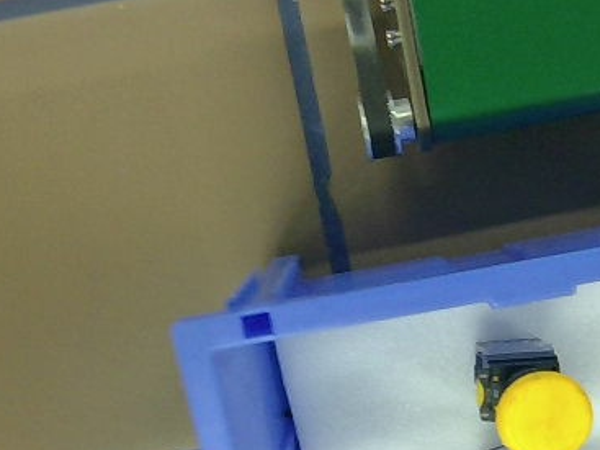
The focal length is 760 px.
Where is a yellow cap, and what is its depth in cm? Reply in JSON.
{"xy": [543, 414], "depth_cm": 29.8}
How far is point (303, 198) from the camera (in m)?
0.38
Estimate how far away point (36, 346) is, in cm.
39.5
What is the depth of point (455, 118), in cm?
30.9
